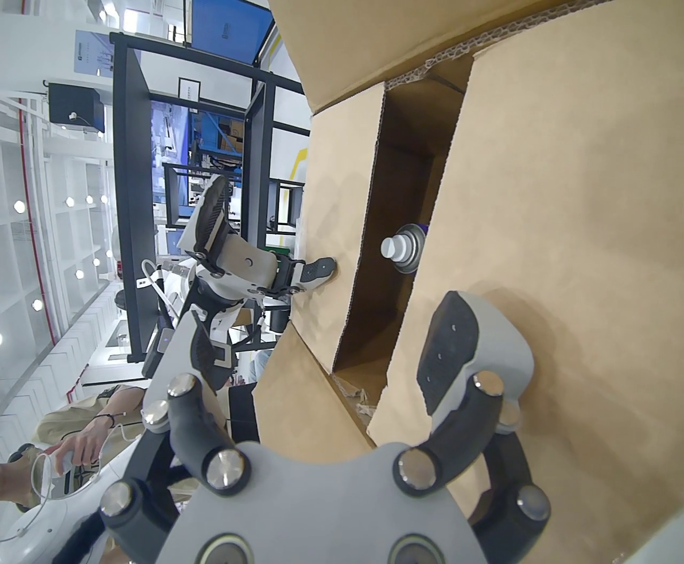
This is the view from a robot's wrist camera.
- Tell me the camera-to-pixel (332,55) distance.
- 7.1 inches.
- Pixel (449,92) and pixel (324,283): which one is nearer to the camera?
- Pixel (449,92).
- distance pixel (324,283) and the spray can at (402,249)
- 3.7 inches.
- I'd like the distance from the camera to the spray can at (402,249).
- 7.9 inches.
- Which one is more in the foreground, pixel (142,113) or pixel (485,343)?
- Pixel (485,343).
